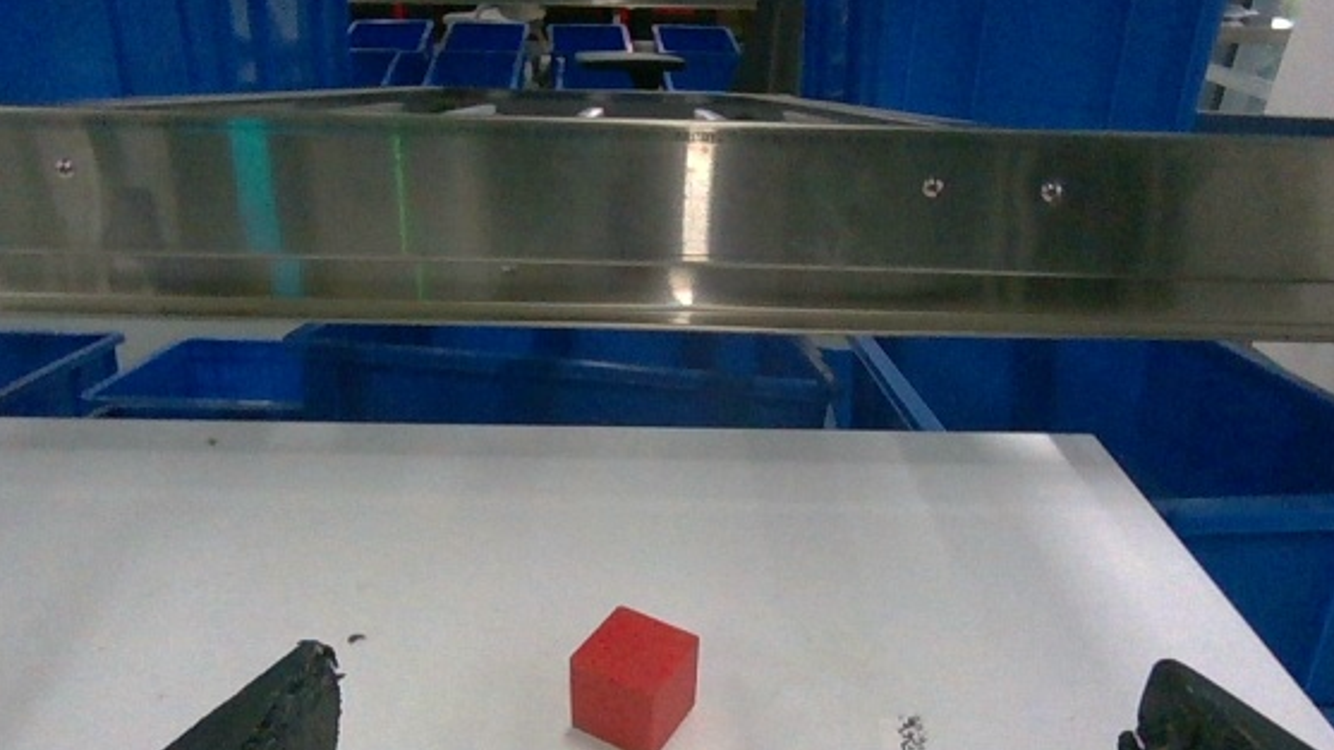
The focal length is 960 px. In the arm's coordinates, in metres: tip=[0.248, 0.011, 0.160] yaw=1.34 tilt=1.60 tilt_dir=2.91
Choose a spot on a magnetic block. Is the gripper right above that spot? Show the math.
Magnetic block: pixel (635, 684)
Going straight down, the gripper lands: below the picture
Error right in the picture ≈ -0.013 m
Error up in the picture ≈ 0.176 m
Picture right, in the arm's axes = (cos(yaw), sin(yaw)) = (cos(1.34), sin(1.34)) = (0.229, 0.973)
Picture up, in the arm's axes = (-sin(yaw), cos(yaw)) = (-0.973, 0.229)
Move = error right × picture right + error up × picture up = -0.013 × (0.229, 0.973) + 0.176 × (-0.973, 0.229) = (-0.174, 0.028) m
New position = tip + move = (0.248, 0.011) + (-0.174, 0.028) = (0.074, 0.039) m
Distance to move = √((-0.174)² + 0.028²) = 0.176 m
Lined up (within 0.02 m)? 0.176 ≥ 0.02, so no
